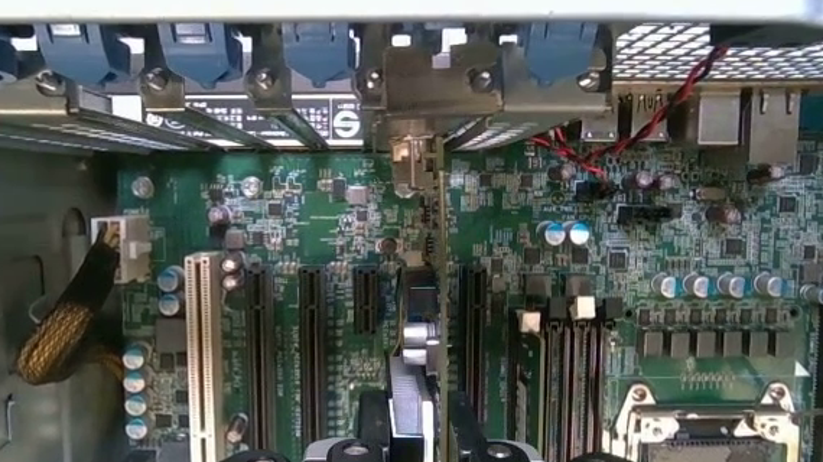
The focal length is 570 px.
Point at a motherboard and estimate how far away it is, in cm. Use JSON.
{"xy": [634, 312], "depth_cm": 22.2}
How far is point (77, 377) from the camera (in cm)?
20.0
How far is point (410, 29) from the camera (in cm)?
10.3
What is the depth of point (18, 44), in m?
0.102
